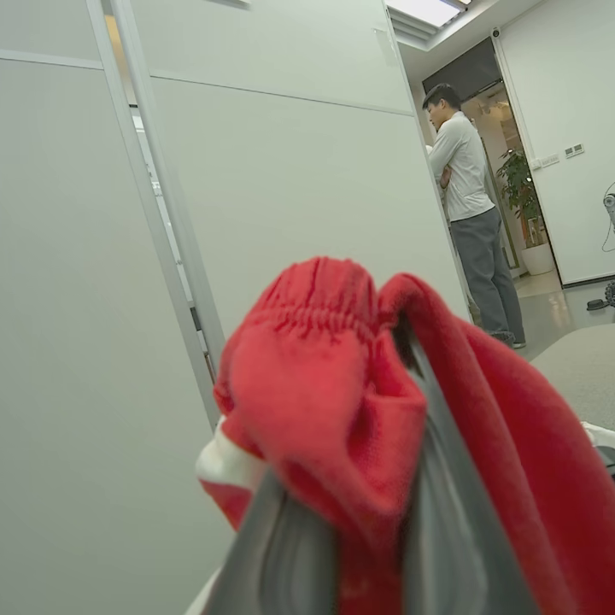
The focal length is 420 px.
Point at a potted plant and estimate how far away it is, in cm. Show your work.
Location: (537, 259)
Endpoints: (506, 152), (543, 272)
Span in the image = √((543 − 506)² + (272 − 152)²) = 126 px
Physical span ≈ 134.9 cm
Depth = focal length × physical span / span in the image = 420 × 134.9 / 126 = 449.7 cm
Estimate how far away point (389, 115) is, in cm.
140.3
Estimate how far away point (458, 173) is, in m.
2.37
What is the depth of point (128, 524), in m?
0.69
